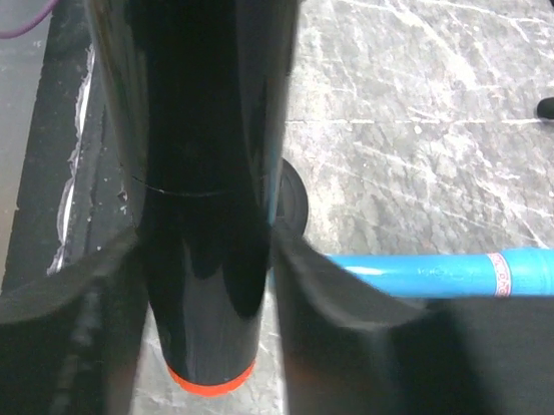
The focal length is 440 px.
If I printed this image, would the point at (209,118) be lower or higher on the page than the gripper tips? higher
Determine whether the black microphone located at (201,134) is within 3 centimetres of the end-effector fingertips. nope
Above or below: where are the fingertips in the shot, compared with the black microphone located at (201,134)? below
